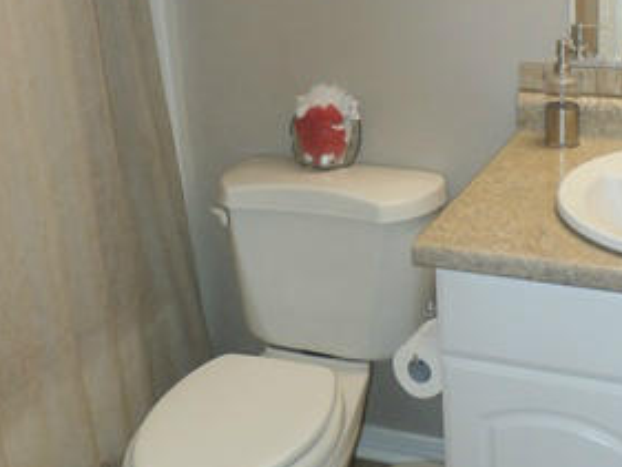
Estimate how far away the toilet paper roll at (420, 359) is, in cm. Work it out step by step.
Edge pixels: (425, 322), (432, 399)
True size ~ 13.5 cm
Size in the image = sqrt((432 - 425)**2 + (399 - 322)**2) = 77 px
Focal length ~ 1020 px
Depth = focal length * true size / size in the image = 1020 * 13.5 / 77 = 178.8 cm
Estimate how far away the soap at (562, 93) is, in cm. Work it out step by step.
Edge pixels: (562, 38), (561, 149)
True size ~ 20.2 cm
Size in the image = sqrt((562 - 561)**2 + (149 - 38)**2) = 111 px
Depth = focal length * true size / size in the image = 1020 * 20.2 / 111 = 185.6 cm
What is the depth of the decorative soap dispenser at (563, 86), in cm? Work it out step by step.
Edge pixels: (562, 38), (561, 149)
True size ~ 20.2 cm
Size in the image = sqrt((562 - 561)**2 + (149 - 38)**2) = 111 px
Depth = focal length * true size / size in the image = 1020 * 20.2 / 111 = 185.6 cm
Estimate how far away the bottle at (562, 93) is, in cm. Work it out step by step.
Edge pixels: (562, 38), (561, 148)
True size ~ 20.1 cm
Size in the image = sqrt((562 - 561)**2 + (148 - 38)**2) = 110 px
Depth = focal length * true size / size in the image = 1020 * 20.1 / 110 = 186.4 cm
